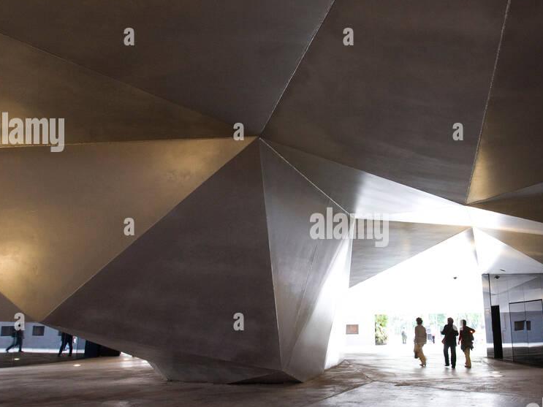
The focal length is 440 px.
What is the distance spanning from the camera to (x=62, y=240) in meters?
10.5

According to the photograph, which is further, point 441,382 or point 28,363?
point 28,363

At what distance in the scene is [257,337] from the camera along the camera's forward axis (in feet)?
36.3

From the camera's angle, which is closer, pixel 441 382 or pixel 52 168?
pixel 52 168

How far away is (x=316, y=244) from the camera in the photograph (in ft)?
41.9

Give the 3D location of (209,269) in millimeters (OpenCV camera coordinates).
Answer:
(-1377, 1589, 10527)

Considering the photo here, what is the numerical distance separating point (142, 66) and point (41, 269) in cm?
579

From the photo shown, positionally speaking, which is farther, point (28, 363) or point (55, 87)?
point (28, 363)

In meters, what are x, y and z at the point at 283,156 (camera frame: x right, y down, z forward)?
(0.35, -1.01, 10.25)

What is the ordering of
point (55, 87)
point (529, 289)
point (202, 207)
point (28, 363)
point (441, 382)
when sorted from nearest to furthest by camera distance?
1. point (55, 87)
2. point (202, 207)
3. point (441, 382)
4. point (529, 289)
5. point (28, 363)

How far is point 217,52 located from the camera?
6649mm

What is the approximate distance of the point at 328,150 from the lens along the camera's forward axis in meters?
9.54

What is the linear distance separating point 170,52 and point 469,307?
45.7 meters

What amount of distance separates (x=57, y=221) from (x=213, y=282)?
3.49 meters

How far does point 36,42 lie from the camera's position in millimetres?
6837

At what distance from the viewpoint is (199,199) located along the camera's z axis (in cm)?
1003

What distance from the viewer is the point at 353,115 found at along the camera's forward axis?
26.1 feet

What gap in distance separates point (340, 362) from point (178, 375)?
28.3 feet

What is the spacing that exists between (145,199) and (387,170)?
5391 millimetres

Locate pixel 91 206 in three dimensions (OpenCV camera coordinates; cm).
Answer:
(-372, 14, 1031)

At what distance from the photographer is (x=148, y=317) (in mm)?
10990

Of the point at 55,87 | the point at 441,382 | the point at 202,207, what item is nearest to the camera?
the point at 55,87

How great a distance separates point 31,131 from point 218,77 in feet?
13.7
